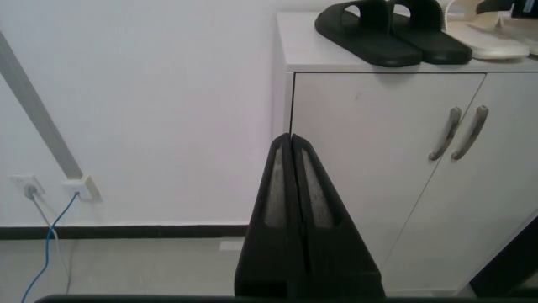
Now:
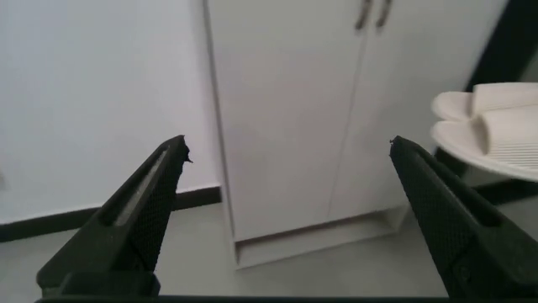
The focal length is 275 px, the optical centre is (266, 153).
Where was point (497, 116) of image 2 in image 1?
out of view
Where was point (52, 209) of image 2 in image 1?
[132, 220]
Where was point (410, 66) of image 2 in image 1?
[478, 187]
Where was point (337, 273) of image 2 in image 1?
out of view
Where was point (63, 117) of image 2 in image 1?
[154, 158]
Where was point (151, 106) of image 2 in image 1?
[226, 157]
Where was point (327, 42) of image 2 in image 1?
[400, 168]
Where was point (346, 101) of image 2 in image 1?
[407, 207]
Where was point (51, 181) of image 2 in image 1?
[136, 201]
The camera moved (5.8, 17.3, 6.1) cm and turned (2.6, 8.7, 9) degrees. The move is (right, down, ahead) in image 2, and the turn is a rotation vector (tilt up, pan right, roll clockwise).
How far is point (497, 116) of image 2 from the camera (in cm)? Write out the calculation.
Match in image 1: out of view, so can't triangulate
Estimated depth ≈ 25.5 cm
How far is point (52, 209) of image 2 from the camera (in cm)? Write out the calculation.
Match in image 1: (132, 220)
Lens distortion: small
With the camera's turn undone = (132, 220) rotated by (-2.6, -8.7, -9) degrees = (88, 266)
Parallax in y = 266 - 209 = 57 px
Pixels from centre = 266 - 153 = 113 px
Depth = (focal length * move down - pixels from centre * move ahead) / parallax = (275 * 17.3 - 113 * 6.1) / 57 = (4757.5 - 689.3) / 57 = 4068.2 / 57 = 71.4 cm
